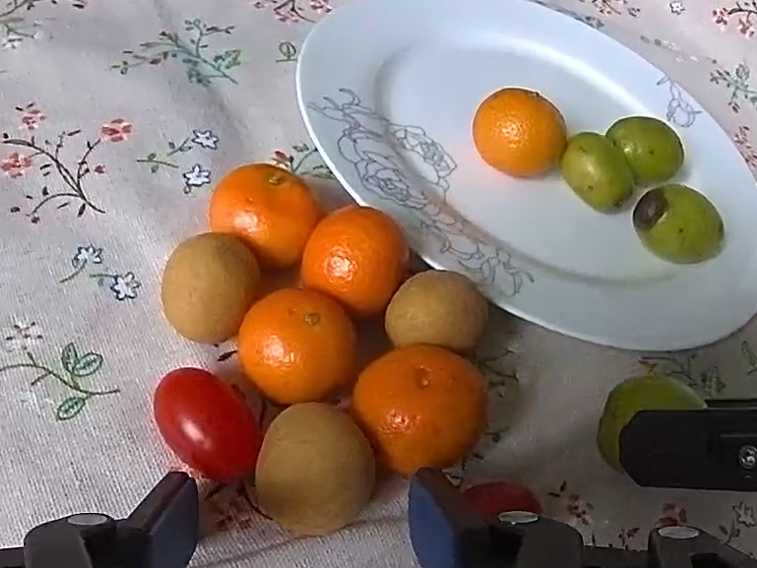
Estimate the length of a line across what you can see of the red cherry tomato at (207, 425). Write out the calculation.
True span ≈ 2.9 cm
Opposite edges: (152, 398), (259, 451)
Span in pixels = √((259 - 152)² + (451 - 398)²) = 119 px
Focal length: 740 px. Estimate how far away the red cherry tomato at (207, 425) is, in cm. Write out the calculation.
Depth = focal length × true span / span in pixels = 740 × 2.9 / 119 = 18.0 cm
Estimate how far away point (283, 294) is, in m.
0.185
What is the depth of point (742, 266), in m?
0.247
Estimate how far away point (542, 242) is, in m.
0.241
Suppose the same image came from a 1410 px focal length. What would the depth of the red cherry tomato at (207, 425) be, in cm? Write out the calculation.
Depth = focal length × true span / span in pixels = 1410 × 2.9 / 119 = 34.4 cm
